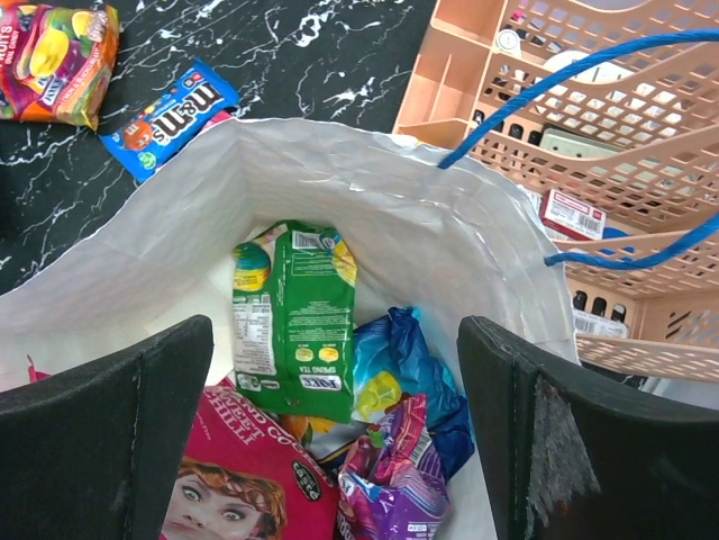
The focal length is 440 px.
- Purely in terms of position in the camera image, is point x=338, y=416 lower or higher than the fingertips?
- Lower
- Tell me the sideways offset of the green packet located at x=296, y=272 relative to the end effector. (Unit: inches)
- 1.8 inches left
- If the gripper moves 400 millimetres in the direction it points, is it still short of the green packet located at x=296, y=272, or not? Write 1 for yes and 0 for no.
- 0
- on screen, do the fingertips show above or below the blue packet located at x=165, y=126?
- Below
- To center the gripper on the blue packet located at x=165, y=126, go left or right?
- Left
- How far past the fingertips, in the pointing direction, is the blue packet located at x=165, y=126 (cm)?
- 31.1 centimetres
